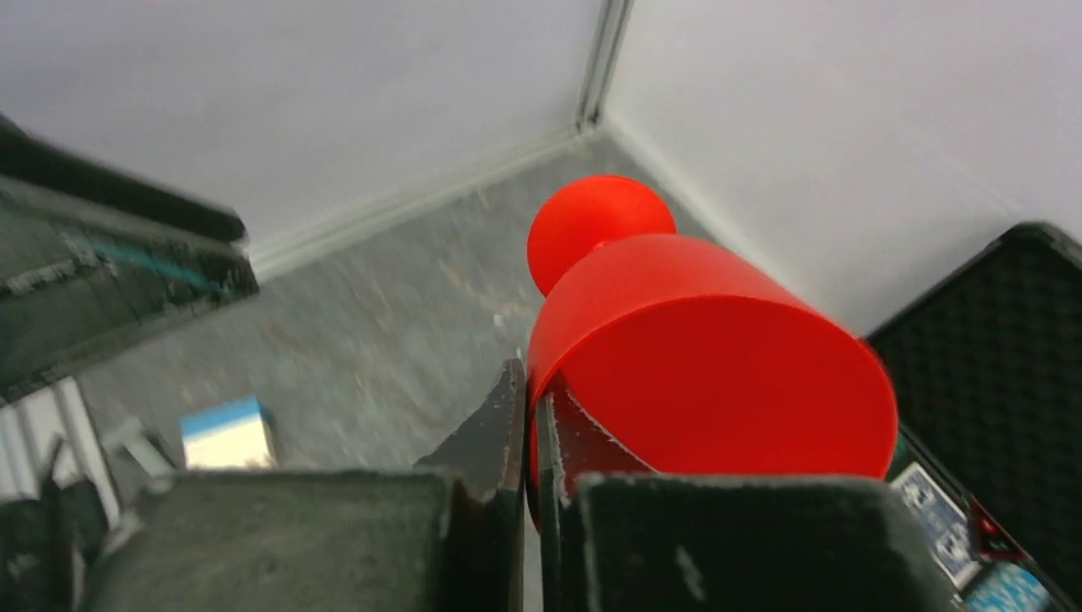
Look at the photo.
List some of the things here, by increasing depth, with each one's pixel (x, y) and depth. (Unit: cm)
blue and white box: [234, 435]; 48.4 cm
black plastic crate: [985, 370]; 49.8 cm

